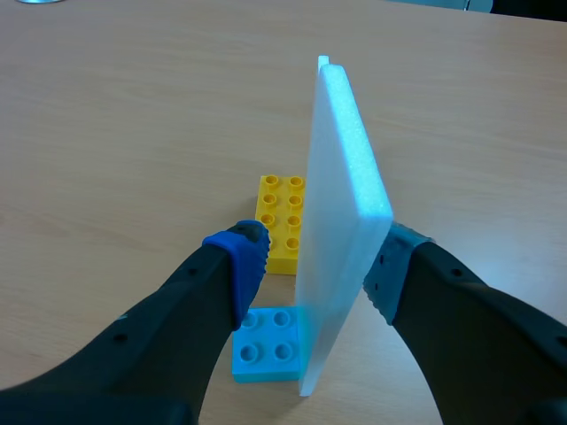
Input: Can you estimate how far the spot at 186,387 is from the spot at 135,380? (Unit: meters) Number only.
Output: 0.026
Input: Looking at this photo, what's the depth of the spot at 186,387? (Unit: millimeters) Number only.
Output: 90
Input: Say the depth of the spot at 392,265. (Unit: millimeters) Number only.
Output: 122
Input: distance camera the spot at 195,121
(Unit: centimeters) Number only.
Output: 28.2
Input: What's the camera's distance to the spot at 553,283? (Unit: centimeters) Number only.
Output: 20.7
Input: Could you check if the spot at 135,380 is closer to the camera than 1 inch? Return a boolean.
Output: False
